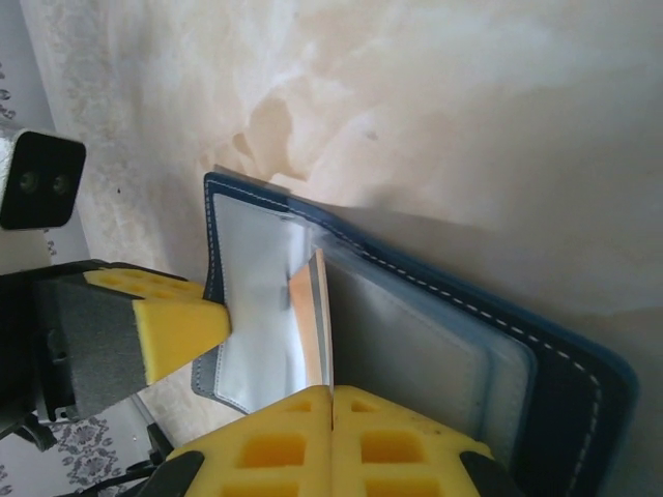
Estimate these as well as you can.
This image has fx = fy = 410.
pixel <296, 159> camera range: 12.3 centimeters.
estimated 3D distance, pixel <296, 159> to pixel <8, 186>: 12.3 centimeters.
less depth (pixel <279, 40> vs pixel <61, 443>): Pixel <279, 40>.
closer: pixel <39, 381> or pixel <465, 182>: Pixel <465, 182>.
